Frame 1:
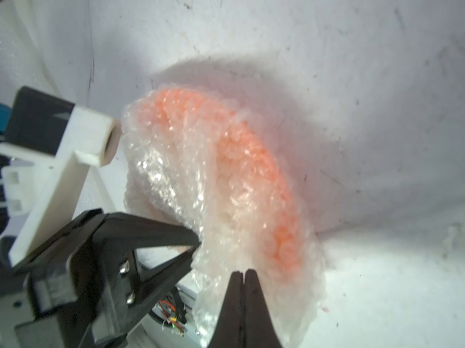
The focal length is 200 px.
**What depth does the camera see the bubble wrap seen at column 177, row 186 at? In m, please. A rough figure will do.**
0.12

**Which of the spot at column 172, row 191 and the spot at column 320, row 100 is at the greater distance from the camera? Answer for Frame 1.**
spot at column 172, row 191

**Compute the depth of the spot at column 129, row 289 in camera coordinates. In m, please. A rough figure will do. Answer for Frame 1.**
0.13

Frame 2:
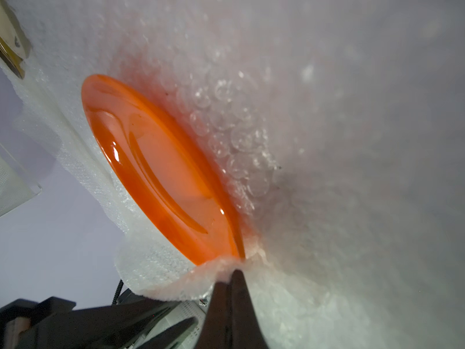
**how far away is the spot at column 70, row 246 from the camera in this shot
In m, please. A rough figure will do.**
0.57

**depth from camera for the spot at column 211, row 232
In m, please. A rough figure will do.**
0.15

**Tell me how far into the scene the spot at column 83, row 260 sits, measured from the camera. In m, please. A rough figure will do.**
0.59

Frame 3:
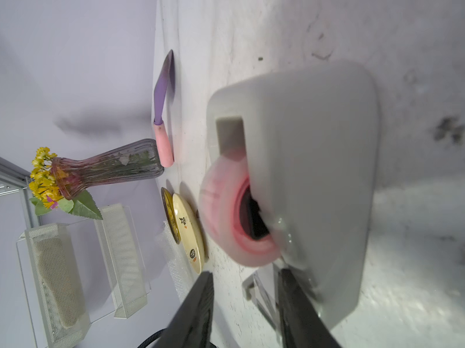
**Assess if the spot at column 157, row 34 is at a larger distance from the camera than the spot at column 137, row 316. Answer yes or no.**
no

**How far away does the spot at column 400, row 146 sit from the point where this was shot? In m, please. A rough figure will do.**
0.07

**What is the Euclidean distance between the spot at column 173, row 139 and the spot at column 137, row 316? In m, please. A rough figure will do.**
0.67

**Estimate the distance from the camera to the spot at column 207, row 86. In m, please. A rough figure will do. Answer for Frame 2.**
0.07

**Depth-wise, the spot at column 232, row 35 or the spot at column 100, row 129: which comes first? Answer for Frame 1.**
spot at column 232, row 35

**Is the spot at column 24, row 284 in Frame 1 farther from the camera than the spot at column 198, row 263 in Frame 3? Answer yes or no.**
no

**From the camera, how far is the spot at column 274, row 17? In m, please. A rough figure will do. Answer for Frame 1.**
0.08

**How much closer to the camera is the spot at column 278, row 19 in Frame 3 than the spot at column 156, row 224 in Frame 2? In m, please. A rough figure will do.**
0.08

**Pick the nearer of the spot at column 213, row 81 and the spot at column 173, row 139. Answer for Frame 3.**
spot at column 213, row 81

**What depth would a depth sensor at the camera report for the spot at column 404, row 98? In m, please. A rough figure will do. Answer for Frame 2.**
0.04

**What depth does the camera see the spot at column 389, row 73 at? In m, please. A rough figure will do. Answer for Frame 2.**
0.04

